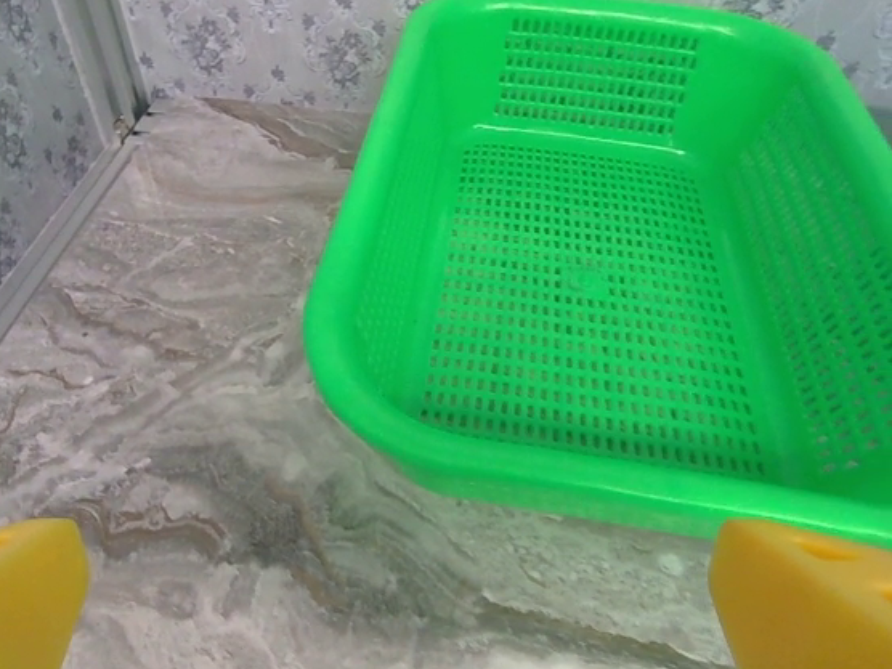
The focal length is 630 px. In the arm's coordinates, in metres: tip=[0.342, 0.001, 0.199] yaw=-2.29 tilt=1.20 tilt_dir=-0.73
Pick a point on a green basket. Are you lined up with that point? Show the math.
Green basket: at (589, 254)
Where the gripper would land if lowered straight down: below the image
Error right in the image ≈ 0.127 m
Error up in the image ≈ 0.266 m
Image right, in the arm's axes = (cos(yaw), sin(yaw)) = (cos(-2.29), sin(-2.29)) = (-0.659, -0.752)
Image up, in the arm's axes = (-sin(yaw), cos(yaw)) = (0.752, -0.659)
Move = error right × image right + error up × image up = 0.127 × (-0.659, -0.752) + 0.266 × (0.752, -0.659) = (0.116, -0.271) m
Goal = tip + move = (0.342, 0.001) + (0.116, -0.271) = (0.458, -0.270) m
Length of the move = √(0.116² + (-0.271)²) = 0.295 m
Lined up (within 0.02 m)? 0.295 ≥ 0.02, so no
